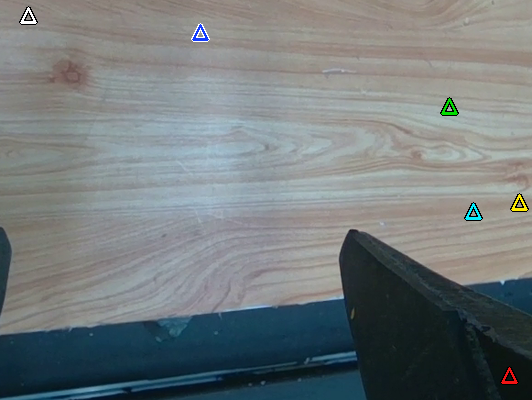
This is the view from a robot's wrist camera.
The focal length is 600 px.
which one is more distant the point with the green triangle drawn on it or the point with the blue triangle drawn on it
point with the green triangle drawn on it
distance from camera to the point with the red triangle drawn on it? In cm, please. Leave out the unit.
8.1
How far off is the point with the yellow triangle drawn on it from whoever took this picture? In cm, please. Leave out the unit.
36.3
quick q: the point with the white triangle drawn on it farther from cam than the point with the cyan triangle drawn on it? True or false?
false
